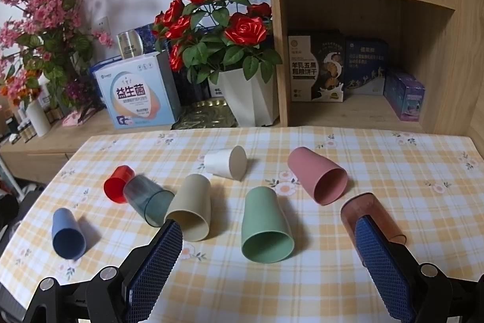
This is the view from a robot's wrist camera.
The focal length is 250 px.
Guess the length of the green cup at (258,245).
A: 12 cm
B: 8 cm
Answer:
A
I'd like to know the width of the green cup at (258,245).
A: 26 cm
B: 6 cm
C: 13 cm
Answer:
B
Planning a pinch grasp on the white cup at (227,162): how wide is it?
A: 5 cm
B: 14 cm
C: 9 cm
Answer:
A
Give me a length estimate for the white cup at (227,162).
A: 8 cm
B: 5 cm
C: 3 cm
Answer:
A
Which has the larger distance to the camera, the blue-and-white box at (137,88) or the white cup at (227,162)?
A: the white cup
B: the blue-and-white box
Answer:
B
What depth does the camera see the blue cup at (69,241) at?
A: 35 cm
B: 73 cm
C: 153 cm
Answer:
A
